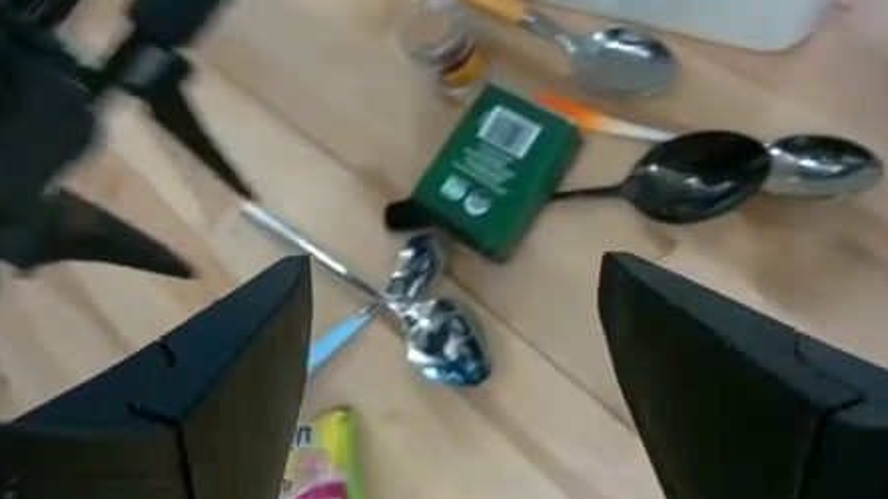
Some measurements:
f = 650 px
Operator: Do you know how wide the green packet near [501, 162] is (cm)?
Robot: Approx. 6.2 cm.
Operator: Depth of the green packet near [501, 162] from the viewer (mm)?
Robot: Approx. 337 mm.
